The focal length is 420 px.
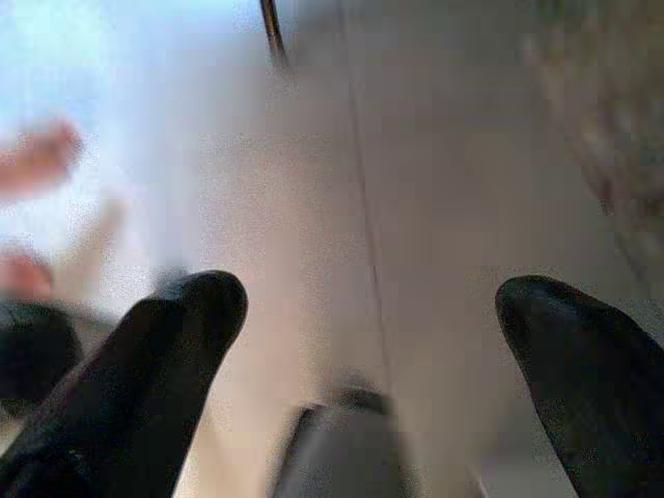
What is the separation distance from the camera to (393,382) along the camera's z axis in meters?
0.54

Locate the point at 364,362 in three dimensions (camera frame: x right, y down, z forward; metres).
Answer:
(0.041, 0.157, 0.548)

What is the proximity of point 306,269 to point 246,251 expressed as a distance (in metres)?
0.09

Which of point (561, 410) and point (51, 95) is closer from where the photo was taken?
point (561, 410)

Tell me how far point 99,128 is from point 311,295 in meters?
0.40

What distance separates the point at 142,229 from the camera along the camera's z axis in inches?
23.22

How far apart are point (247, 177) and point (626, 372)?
560 mm

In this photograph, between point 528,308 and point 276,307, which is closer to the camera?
point 528,308

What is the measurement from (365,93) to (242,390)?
1.444 ft

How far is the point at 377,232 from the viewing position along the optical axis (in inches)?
22.28

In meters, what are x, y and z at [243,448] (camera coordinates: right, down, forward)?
(-0.118, 0.270, 0.545)

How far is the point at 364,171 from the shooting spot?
57.6 centimetres

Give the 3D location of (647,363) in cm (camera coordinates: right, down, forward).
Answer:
(4.8, 1.9, 6.4)

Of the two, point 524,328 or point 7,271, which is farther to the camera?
point 7,271

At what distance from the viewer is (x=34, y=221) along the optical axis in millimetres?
598

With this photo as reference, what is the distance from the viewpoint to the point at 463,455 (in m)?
0.51

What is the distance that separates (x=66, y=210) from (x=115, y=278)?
0.12 meters

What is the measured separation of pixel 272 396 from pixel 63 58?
1.937ft

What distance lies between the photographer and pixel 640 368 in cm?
6.3

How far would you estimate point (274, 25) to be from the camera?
0.60m

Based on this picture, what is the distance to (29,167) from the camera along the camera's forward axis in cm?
61.0
